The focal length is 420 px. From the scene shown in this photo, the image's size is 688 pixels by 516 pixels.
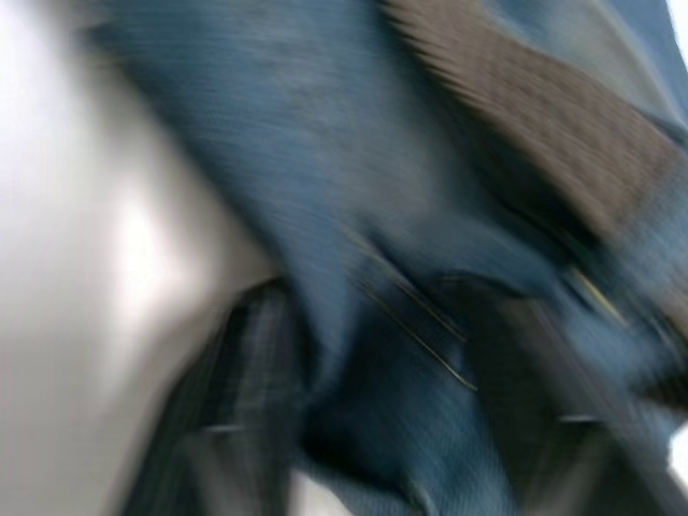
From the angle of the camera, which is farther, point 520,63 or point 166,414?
point 520,63

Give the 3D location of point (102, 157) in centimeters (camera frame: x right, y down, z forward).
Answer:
(-4.7, -1.8, 8.2)

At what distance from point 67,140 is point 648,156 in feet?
0.400

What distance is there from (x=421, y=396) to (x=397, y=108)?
0.071m

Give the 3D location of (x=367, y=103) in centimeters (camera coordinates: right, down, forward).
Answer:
(0.6, -3.7, 10.5)

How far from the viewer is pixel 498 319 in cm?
7.4

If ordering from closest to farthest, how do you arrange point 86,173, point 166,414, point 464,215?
point 166,414 < point 86,173 < point 464,215

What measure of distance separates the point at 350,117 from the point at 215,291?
51 mm

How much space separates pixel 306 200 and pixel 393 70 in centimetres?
5.0

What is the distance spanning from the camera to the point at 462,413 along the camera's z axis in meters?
0.091

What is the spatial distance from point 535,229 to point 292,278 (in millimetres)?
65

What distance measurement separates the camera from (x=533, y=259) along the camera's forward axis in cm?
10.4

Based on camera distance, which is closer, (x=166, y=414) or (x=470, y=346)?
(x=166, y=414)

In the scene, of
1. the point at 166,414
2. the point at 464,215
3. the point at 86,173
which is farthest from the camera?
the point at 464,215

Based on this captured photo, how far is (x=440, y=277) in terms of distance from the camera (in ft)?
0.337

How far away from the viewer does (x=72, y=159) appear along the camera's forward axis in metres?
0.080

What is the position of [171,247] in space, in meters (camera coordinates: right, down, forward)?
(-0.036, -0.001, 0.088)

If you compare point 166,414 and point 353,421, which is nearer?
point 166,414

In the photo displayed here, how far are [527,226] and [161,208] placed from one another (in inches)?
3.43

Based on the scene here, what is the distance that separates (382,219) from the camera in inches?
4.07

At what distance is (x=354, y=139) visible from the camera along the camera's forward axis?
10.0 centimetres

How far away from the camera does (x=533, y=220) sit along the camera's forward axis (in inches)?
4.19

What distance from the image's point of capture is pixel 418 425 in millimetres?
90
